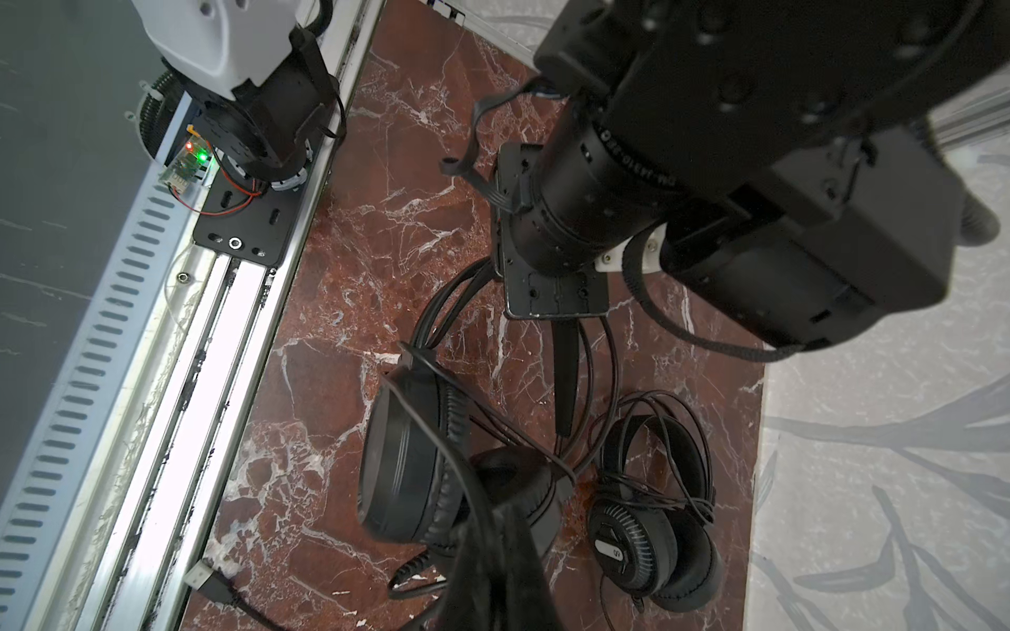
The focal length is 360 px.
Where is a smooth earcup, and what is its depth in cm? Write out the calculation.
Location: (633, 540)
Edge pixels: (620, 588), (639, 509)
Size in pixels = √((639 − 620)² + (588 − 509)²) = 81 px
True size ≈ 8.5 cm
Distance = focal length × true size ÷ size in pixels = 360 × 8.5 ÷ 81 = 37.8 cm
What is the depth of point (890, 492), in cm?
46.2
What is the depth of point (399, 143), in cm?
40.2
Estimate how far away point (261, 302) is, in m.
0.341
